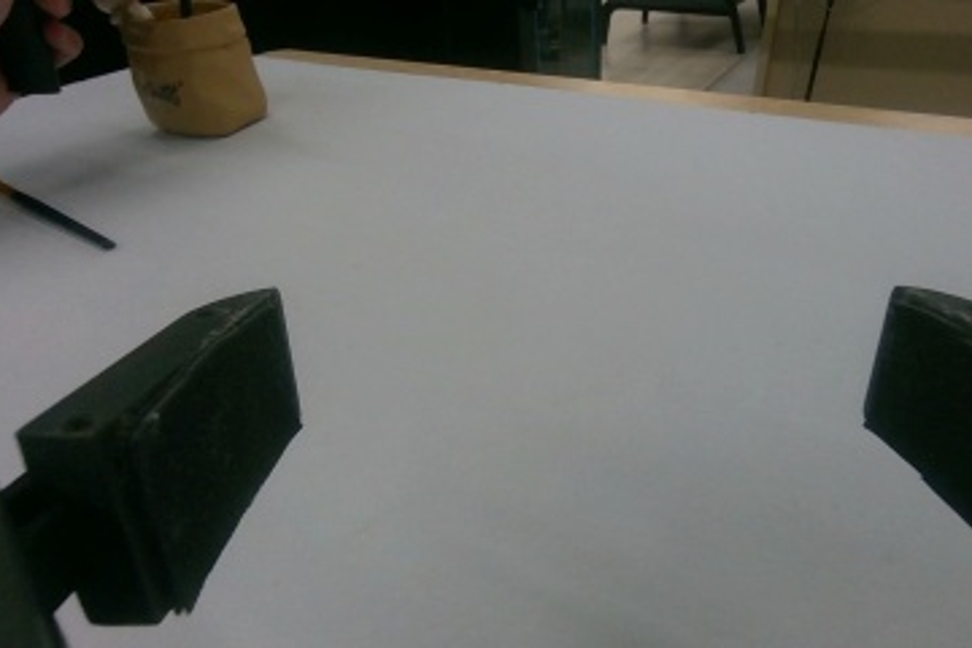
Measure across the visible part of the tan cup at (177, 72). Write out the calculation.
True size ~ 7.8 cm
Opposite edges: (137, 85), (248, 51)
Apparent size = sqrt((248 - 137)**2 + (85 - 51)**2) = 116 px
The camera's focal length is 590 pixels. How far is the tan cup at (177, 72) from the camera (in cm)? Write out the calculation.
Depth = focal length * true size / apparent size = 590 * 7.8 / 116 = 39.7 cm
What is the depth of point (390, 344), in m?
0.225
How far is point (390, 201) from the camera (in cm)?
32.3
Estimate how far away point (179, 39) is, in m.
0.376
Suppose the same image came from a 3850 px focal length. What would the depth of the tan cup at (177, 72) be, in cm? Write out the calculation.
Depth = focal length * true size / apparent size = 3850 * 7.8 / 116 = 258.9 cm
